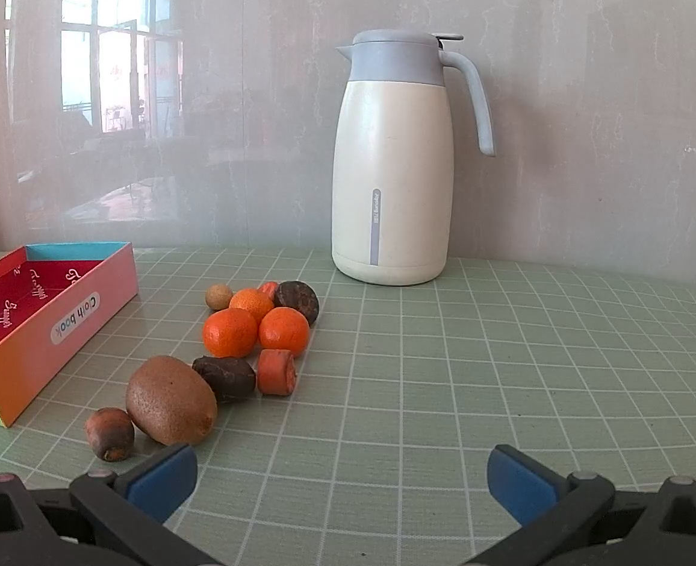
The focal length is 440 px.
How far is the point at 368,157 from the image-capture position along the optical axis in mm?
426

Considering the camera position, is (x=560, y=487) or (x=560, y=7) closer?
(x=560, y=487)

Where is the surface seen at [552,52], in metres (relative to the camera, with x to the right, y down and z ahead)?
(0.251, -0.295, 0.467)

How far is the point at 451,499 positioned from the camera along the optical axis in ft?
0.699

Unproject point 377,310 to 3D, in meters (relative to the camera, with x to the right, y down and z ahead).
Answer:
(0.027, 0.025, 0.418)

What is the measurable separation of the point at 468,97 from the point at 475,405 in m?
0.383

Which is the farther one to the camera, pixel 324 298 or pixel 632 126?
pixel 632 126

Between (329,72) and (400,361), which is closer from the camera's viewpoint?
(400,361)

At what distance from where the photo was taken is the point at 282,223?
59.5 cm

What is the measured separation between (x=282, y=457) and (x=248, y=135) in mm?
441

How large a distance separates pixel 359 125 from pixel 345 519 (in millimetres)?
353

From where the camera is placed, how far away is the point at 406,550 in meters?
0.183

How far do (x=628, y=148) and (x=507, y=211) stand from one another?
196 millimetres

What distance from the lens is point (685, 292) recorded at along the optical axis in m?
0.493

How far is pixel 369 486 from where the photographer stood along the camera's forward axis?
22.3 centimetres

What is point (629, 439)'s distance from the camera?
0.249 meters

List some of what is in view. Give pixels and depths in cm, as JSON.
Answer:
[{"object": "brown kiwi", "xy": [171, 400], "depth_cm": 23.0}, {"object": "tan ball", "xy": [218, 296], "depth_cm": 40.4}, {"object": "white thermos jug", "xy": [391, 168], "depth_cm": 42.2}, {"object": "orange stub", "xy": [276, 372], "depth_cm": 28.2}, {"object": "green gridded tablecloth", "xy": [534, 365], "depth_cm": 33.4}, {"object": "small reddish-brown fruit", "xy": [109, 433], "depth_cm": 22.0}]

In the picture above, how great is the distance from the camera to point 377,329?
0.385 m
